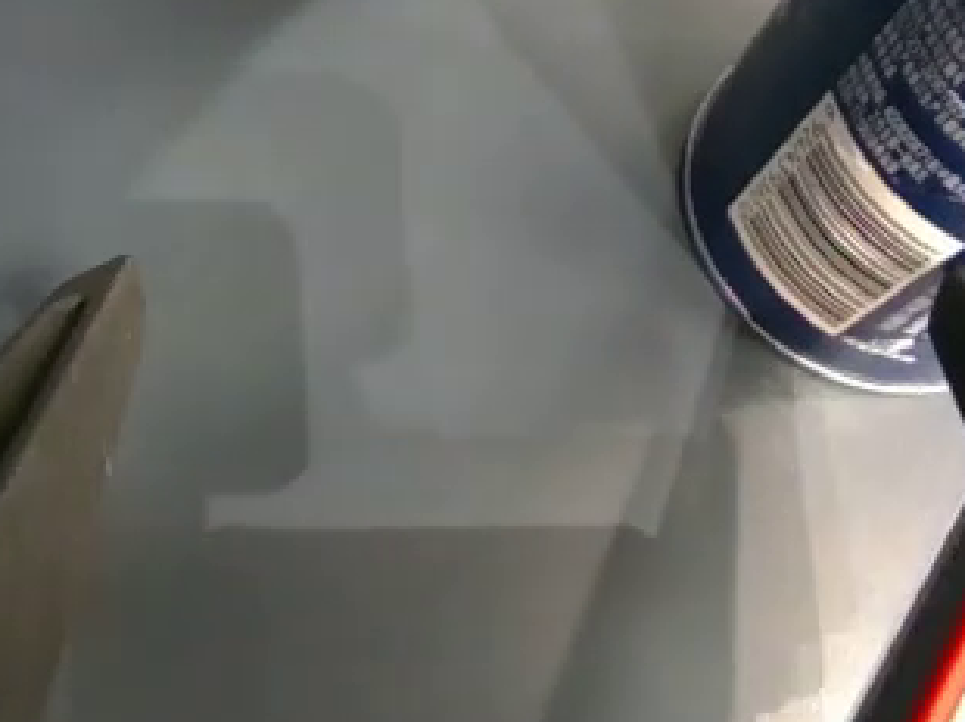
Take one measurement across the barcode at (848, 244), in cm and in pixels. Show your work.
Real span ≈ 2.4 cm
Endpoints: (772, 157), (893, 295)
Span in the image = √((893 - 772)² + (295 - 157)²) = 184 px
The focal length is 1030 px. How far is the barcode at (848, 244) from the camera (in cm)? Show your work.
Depth = focal length · real span / span in the image = 1030 · 2.4 / 184 = 13.4 cm
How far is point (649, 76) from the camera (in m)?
0.174
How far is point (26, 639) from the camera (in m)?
0.090
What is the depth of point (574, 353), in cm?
15.7
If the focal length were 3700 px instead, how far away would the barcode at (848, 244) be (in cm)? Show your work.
Depth = focal length · real span / span in the image = 3700 · 2.4 / 184 = 48.3 cm
